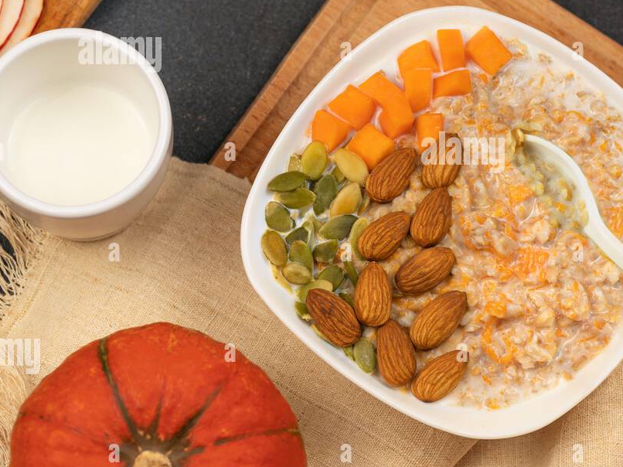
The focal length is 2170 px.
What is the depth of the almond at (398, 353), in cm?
78.1
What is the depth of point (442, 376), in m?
0.78
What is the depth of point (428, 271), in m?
0.78
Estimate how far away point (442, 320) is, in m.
0.78
